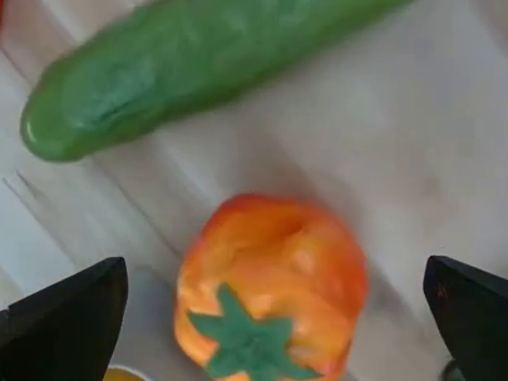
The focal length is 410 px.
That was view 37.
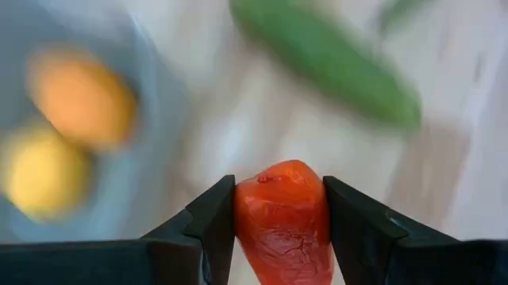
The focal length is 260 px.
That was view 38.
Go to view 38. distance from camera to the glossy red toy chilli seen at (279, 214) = 3.5 inches
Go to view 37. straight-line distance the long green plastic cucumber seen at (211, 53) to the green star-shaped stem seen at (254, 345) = 3.9 inches
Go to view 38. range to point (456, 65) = 7.9 inches
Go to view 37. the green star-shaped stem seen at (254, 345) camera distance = 5.3 inches
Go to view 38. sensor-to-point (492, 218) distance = 7.5 inches
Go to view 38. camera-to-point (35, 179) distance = 7.1 inches
